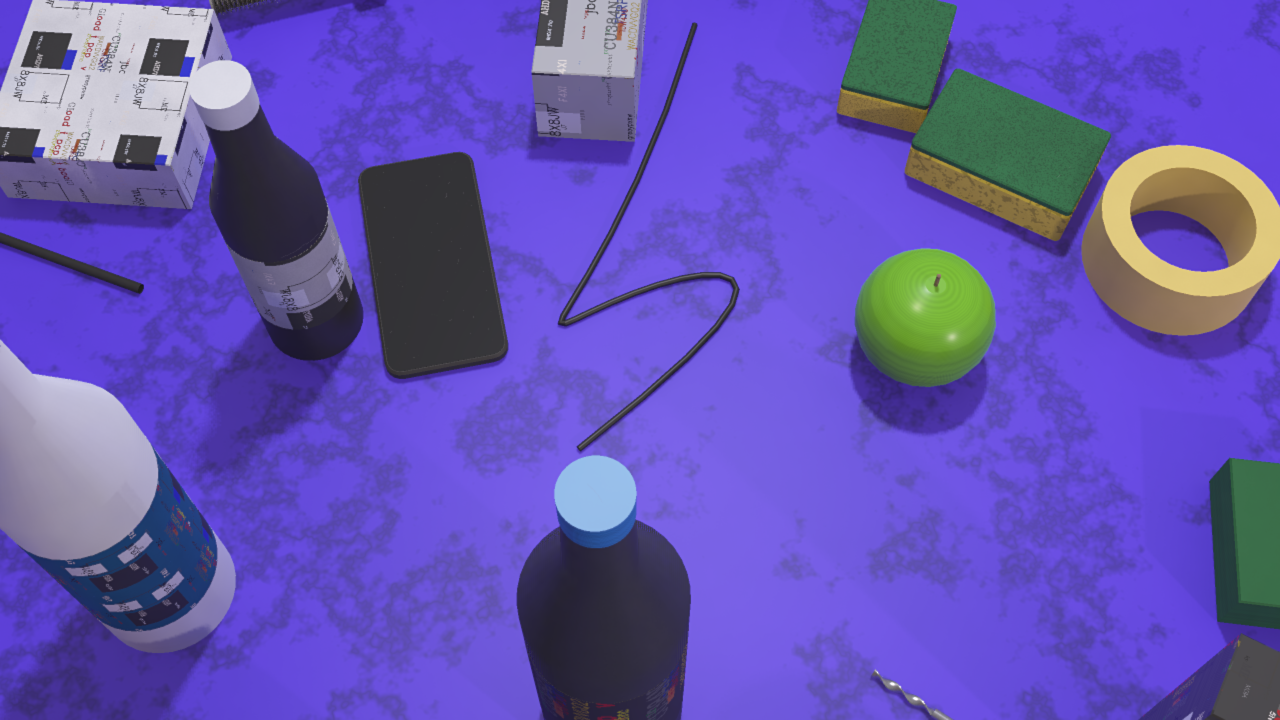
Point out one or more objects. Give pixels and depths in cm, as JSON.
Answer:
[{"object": "sponge", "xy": [1006, 153], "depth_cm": 92.7}, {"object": "phone", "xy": [431, 266], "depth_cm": 92.2}]

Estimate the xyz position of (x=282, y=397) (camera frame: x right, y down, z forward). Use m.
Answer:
(-0.218, 0.023, 0.888)

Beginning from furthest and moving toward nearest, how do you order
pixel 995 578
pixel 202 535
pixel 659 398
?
pixel 659 398 > pixel 995 578 > pixel 202 535

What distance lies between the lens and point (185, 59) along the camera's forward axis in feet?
3.109

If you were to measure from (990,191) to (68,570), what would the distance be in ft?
1.922

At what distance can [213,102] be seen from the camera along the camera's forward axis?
705 millimetres

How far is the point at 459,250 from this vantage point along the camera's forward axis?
0.927m

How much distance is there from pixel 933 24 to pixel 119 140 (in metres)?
0.535

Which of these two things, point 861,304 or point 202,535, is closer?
point 202,535

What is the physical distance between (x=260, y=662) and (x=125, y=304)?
256 millimetres

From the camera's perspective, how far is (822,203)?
37.51 inches

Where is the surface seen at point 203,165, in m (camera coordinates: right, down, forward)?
(-0.290, -0.129, 0.969)

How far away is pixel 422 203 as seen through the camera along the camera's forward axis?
0.944 m

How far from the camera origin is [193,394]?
2.919 feet

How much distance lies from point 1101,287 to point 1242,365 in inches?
3.79

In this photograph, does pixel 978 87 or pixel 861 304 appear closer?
pixel 861 304

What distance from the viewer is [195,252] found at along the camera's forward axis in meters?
0.937

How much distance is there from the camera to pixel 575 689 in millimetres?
636
